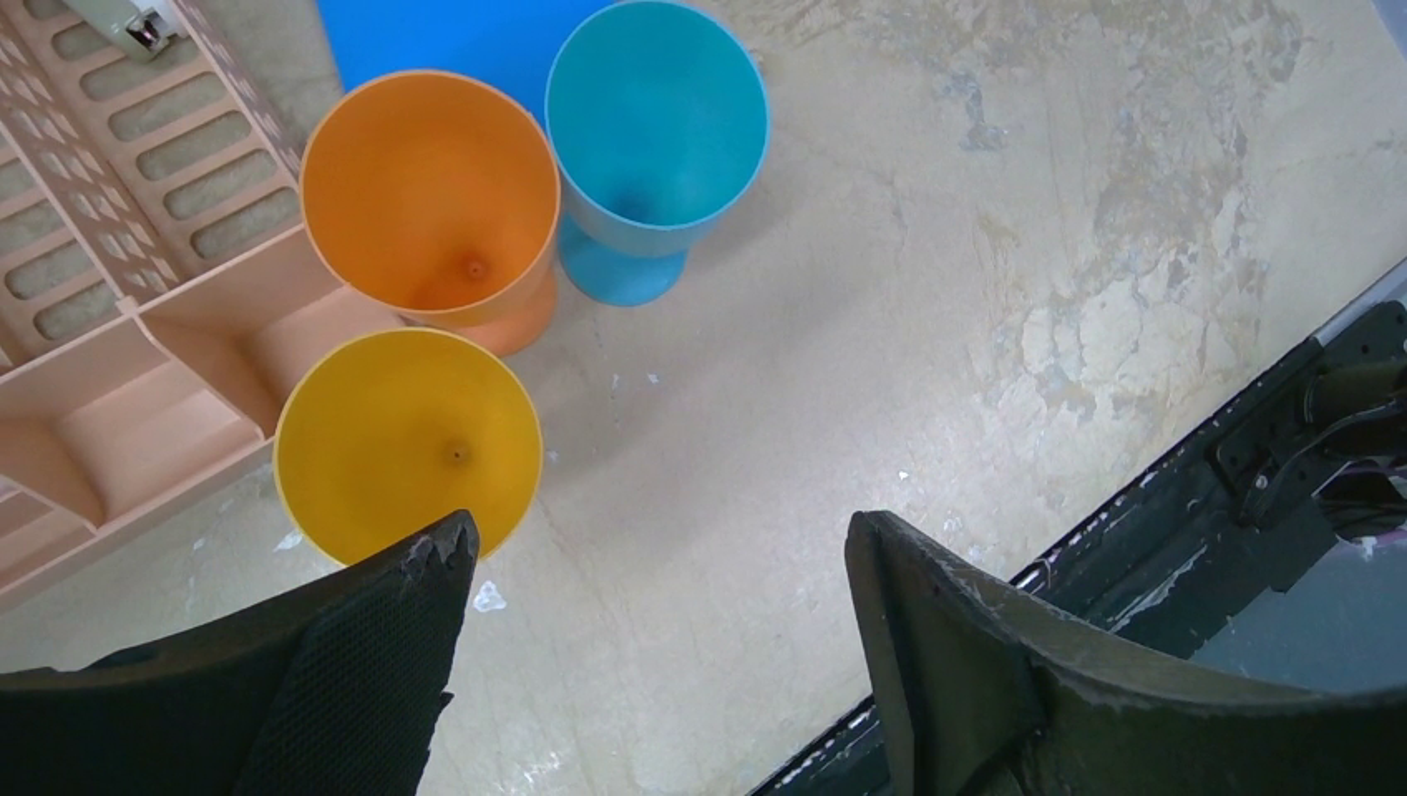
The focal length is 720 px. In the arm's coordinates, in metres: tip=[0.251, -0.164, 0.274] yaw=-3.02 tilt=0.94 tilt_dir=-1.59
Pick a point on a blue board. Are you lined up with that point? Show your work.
Blue board: pixel (490, 40)
Going straight down, the gripper lands at: (611, 494)
Error right in the image ≈ -0.074 m
Error up in the image ≈ 0.254 m
Image right, in the arm's axes = (cos(yaw), sin(yaw)) = (cos(-3.02), sin(-3.02)) = (-0.993, -0.121)
Image up, in the arm's axes = (-sin(yaw), cos(yaw)) = (0.121, -0.993)
Move = error right · image right + error up · image up = -0.074 · (-0.993, -0.121) + 0.254 · (0.121, -0.993) = (0.104, -0.243) m
Goal = tip + move = (0.251, -0.164) + (0.104, -0.243) = (0.355, -0.407) m
Distance to move = √(0.104² + (-0.243)²) = 0.264 m
Lined up (within 0.02 m)? 0.264 ≥ 0.02, so no
